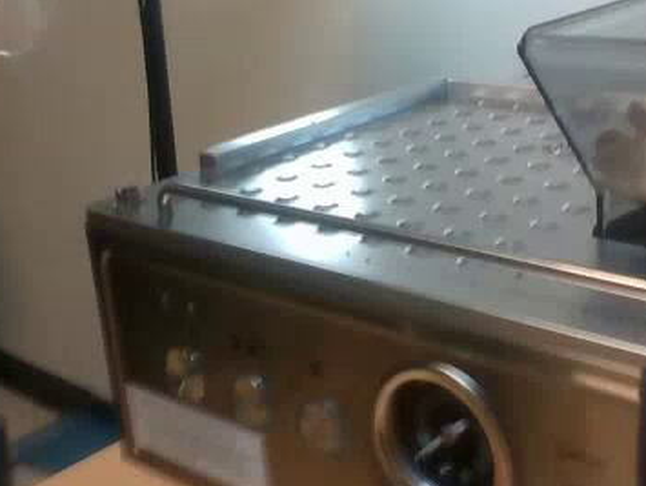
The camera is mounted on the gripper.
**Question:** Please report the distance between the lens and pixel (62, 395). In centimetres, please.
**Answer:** 237.6 centimetres

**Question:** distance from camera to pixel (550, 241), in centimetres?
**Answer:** 31.3 centimetres

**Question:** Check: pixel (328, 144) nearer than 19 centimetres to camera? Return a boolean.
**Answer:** false

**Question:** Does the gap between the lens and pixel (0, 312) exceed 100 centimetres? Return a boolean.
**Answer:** true

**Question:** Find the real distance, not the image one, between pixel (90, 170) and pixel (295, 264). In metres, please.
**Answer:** 1.734 metres

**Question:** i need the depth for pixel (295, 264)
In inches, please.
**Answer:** 12.3 inches

